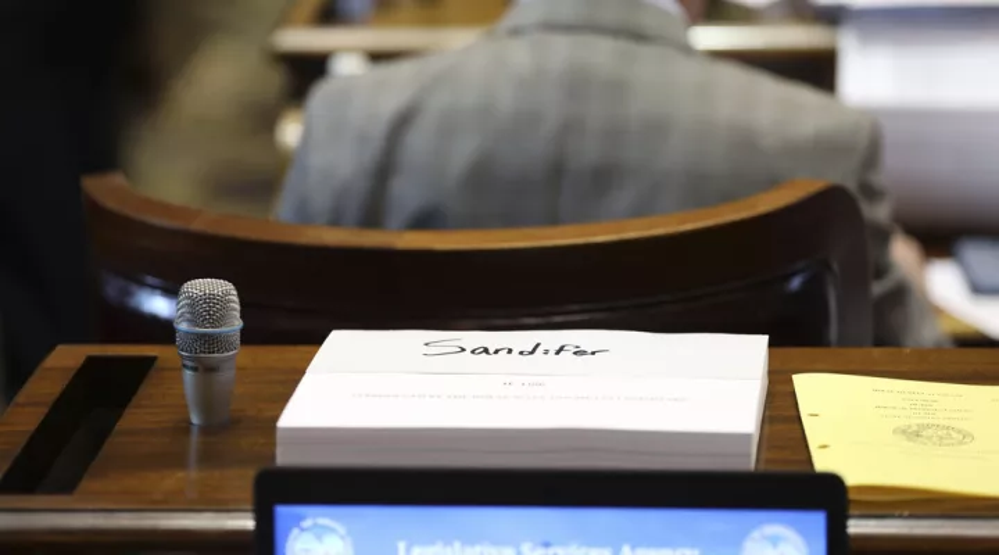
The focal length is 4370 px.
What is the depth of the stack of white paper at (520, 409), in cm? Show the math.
Opposite edges: (286, 402), (763, 402)
Physical span across the line of sight ≈ 23.7 cm
Span in pixels = 763 - 286 = 477 px
Distance = focal length × physical span / span in pixels = 4370 × 23.7 / 477 = 217.1 cm
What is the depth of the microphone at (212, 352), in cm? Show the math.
Opposite edges: (207, 278), (207, 425)
Physical span across the line of sight ≈ 7.4 cm
Span in pixels = 425 - 278 = 147 px
Distance = focal length × physical span / span in pixels = 4370 × 7.4 / 147 = 220.0 cm
